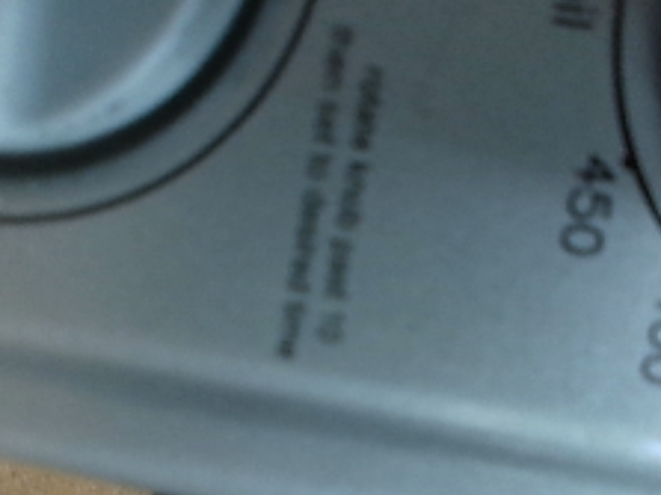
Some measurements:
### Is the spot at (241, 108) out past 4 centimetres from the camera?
Yes

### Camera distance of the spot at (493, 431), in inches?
The spot at (493, 431) sits about 2.3 inches away.

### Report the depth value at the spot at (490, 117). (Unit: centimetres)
Estimated at 5.7 centimetres.

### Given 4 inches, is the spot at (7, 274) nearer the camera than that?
Yes

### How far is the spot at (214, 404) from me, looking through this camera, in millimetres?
About 60 millimetres.

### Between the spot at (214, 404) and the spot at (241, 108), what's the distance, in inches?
Around 0.8 inches.

